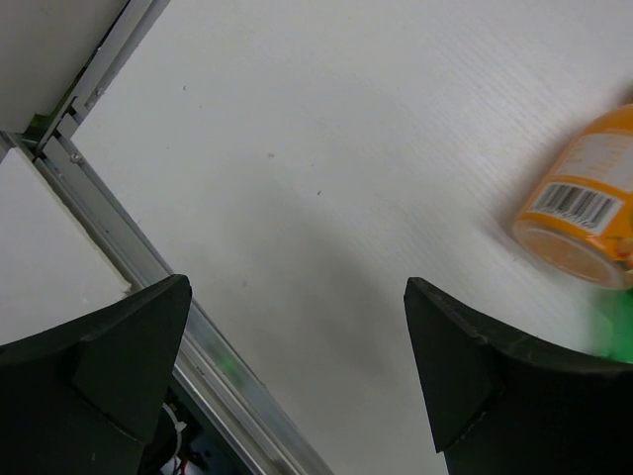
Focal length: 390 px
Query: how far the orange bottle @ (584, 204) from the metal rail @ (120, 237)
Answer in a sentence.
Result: The orange bottle @ (584, 204) and the metal rail @ (120, 237) are 36.4 cm apart.
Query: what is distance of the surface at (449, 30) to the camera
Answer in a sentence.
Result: The camera's distance to the surface at (449, 30) comes out to 25.4 cm.
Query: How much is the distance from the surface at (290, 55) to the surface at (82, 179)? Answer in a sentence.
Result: Measured point to point, the surface at (290, 55) and the surface at (82, 179) are 24.1 cm apart.
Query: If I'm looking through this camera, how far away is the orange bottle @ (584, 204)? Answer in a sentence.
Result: Measured from the camera, the orange bottle @ (584, 204) is 18.3 cm away.
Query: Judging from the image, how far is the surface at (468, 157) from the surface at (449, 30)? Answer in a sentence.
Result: The surface at (468, 157) and the surface at (449, 30) are 8.5 cm apart.
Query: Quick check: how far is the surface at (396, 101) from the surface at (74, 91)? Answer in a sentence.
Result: The 3D distance between the surface at (396, 101) and the surface at (74, 91) comes to 31.7 cm.
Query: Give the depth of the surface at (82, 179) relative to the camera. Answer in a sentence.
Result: From the look of it, the surface at (82, 179) is 37.9 cm from the camera.
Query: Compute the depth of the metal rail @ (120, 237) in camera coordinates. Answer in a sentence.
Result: The z-distance from the camera to the metal rail @ (120, 237) is 37.0 cm.
